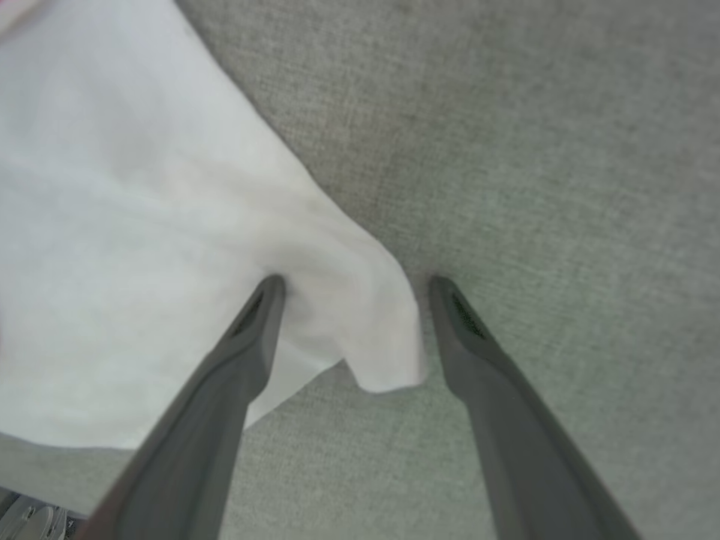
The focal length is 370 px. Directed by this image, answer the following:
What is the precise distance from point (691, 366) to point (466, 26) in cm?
11.2

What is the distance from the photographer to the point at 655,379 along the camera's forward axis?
0.106 m

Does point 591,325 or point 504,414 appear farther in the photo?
point 591,325

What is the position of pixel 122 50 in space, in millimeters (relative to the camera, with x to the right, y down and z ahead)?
(-57, -53, 84)

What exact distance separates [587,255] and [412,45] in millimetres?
68

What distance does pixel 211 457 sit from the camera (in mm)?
64

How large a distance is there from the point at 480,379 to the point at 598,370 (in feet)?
0.174

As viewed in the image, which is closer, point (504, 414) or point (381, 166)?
point (504, 414)

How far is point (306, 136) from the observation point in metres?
0.091

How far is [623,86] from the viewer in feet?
0.261

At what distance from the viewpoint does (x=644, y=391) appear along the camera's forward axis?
0.107m

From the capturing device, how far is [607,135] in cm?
8.4

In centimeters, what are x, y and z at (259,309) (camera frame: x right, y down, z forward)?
(-2.6, 1.0, 9.3)

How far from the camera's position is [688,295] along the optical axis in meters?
0.097

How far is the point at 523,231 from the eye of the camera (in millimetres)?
94

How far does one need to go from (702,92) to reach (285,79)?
0.308 feet

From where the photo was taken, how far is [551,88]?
3.19 inches

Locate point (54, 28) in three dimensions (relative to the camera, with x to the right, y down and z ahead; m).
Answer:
(-0.073, -0.058, 0.081)

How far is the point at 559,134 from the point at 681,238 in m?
0.043
